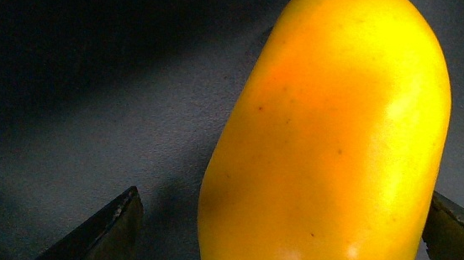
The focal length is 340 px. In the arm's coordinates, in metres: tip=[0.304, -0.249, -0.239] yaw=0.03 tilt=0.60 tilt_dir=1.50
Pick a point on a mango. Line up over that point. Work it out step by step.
Mango: at (329, 151)
Going straight down, the gripper lands at: (271, 195)
Gap right in the picture: about 0.007 m
Gap up in the picture: about 0.014 m
Picture right, in the arm's axes = (cos(yaw), sin(yaw)) = (cos(0.03), sin(0.03)) = (1.000, 0.030)
Picture up, in the arm's axes = (-sin(yaw), cos(yaw)) = (-0.030, 1.000)
Move = gap right * picture right + gap up * picture up = 0.007 * (1.000, 0.030) + 0.014 * (-0.030, 1.000) = (0.007, 0.014) m
Goal = tip + move = (0.304, -0.249) + (0.007, 0.014) = (0.311, -0.235) m
Distance to move = sqrt(0.007^2 + 0.014^2) = 0.016 m
Lined up to begin with (within 0.02 m)? 0.016 < 0.02, so yes
